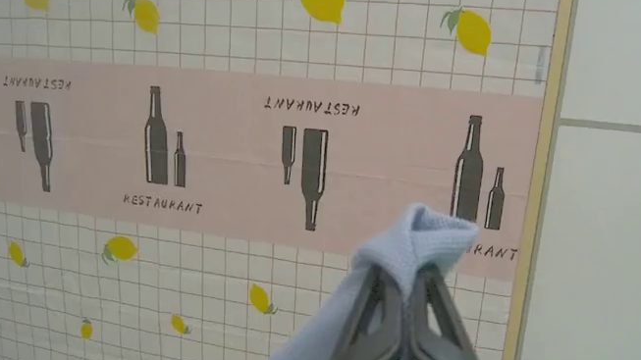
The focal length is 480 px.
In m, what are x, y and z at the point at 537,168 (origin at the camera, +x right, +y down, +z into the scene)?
(0.345, -0.020, 0.735)

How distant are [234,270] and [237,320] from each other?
0.334ft

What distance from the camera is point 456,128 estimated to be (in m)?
0.782

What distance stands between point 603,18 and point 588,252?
1.427ft

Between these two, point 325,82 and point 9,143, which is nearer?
point 325,82

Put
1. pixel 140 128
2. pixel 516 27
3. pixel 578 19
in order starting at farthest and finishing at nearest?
pixel 140 128 > pixel 578 19 > pixel 516 27

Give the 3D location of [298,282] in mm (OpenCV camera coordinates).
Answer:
(-39, 192, 903)

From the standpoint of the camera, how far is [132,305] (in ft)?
3.422

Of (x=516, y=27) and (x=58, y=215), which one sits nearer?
(x=516, y=27)

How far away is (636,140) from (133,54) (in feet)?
3.115

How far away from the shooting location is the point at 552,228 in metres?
0.891

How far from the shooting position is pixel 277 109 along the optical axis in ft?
2.922

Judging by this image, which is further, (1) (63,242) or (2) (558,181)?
(1) (63,242)

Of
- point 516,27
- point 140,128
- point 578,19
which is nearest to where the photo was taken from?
point 516,27

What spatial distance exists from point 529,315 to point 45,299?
3.445 feet

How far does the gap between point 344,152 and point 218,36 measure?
1.012 ft

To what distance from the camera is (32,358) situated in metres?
1.164

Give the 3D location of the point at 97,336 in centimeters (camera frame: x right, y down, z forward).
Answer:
(-48.1, 34.4, 108.7)

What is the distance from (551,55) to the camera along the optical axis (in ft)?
2.397

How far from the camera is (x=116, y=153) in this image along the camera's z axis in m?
1.013

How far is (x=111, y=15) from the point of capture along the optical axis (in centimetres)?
98.4

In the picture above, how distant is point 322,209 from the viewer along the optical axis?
0.875 meters

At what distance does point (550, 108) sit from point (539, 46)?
0.319ft
